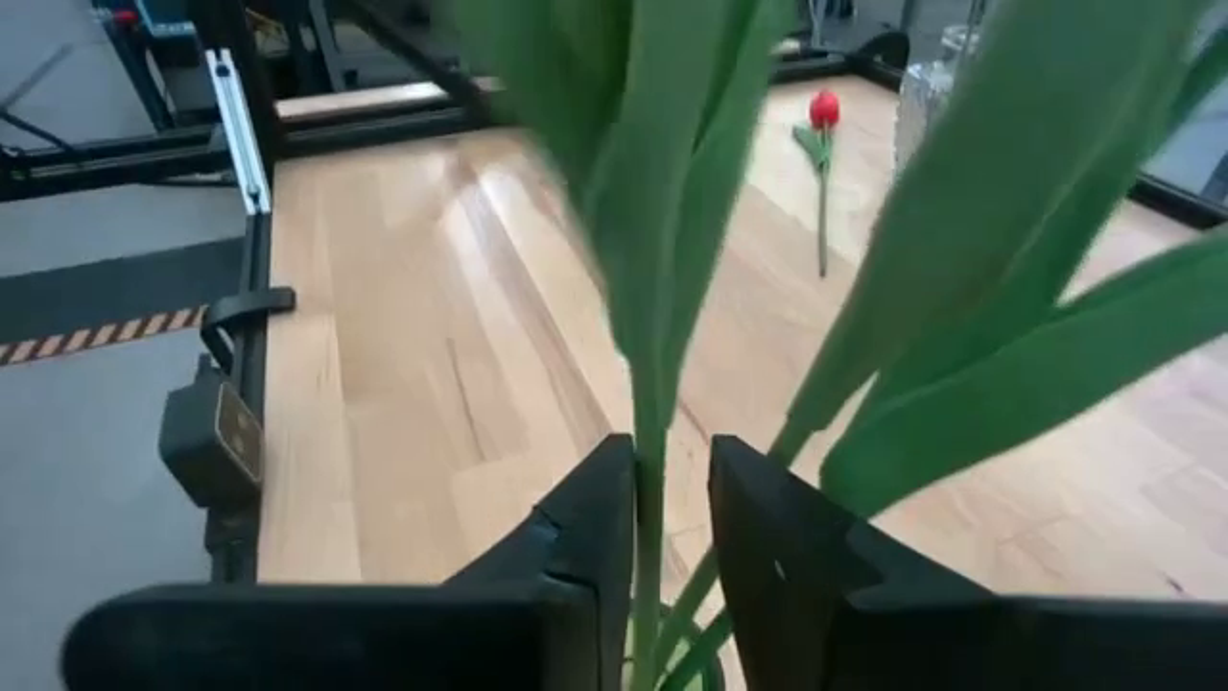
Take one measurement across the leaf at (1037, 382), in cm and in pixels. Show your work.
Physical size: about 1.3 cm
Edges: (1014, 341), (1058, 420)
Size in the image = sqrt((1058 - 1014)^2 + (420 - 341)^2) = 90 px
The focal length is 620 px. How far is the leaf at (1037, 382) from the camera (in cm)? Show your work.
Distance = focal length * physical size / size in the image = 620 * 1.3 / 90 = 9.0 cm
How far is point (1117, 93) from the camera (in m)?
0.072
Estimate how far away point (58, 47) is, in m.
3.850
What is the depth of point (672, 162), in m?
0.087
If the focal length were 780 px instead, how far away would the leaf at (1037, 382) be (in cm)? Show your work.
Distance = focal length * physical size / size in the image = 780 * 1.3 / 90 = 11.3 cm
